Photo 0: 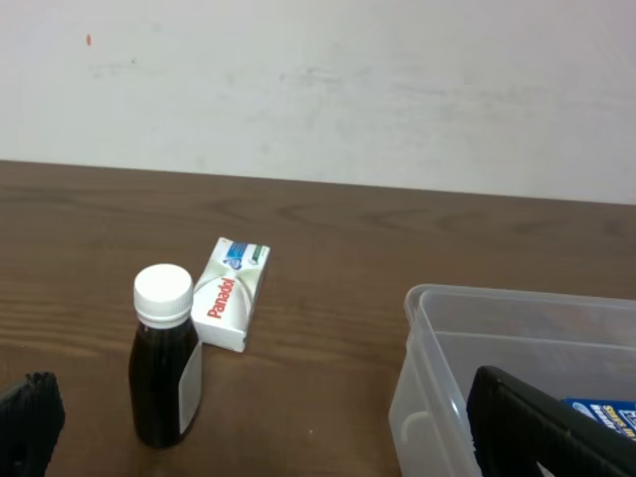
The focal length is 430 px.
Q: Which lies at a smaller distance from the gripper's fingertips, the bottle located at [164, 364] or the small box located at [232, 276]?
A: bottle
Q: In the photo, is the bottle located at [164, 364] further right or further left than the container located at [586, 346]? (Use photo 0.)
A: left
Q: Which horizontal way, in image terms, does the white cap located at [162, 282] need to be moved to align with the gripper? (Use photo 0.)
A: right
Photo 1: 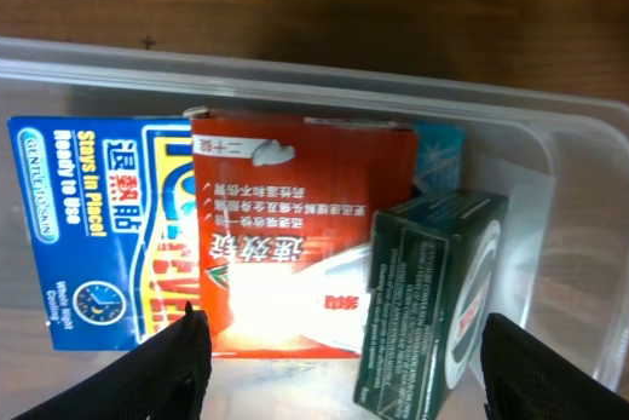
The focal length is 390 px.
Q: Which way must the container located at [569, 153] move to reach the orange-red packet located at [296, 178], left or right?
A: left
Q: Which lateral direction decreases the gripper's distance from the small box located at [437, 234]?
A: right
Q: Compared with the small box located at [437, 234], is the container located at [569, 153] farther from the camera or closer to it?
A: farther
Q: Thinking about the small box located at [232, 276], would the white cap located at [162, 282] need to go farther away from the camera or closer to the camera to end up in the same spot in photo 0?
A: farther
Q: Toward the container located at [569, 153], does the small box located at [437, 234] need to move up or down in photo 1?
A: up
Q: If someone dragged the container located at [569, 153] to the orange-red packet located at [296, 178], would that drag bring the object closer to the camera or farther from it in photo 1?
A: closer
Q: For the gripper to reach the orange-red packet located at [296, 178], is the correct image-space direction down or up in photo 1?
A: up
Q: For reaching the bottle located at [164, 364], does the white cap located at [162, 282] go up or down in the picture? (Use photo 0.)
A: down
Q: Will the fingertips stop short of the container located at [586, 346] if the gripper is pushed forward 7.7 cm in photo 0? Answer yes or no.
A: Yes.
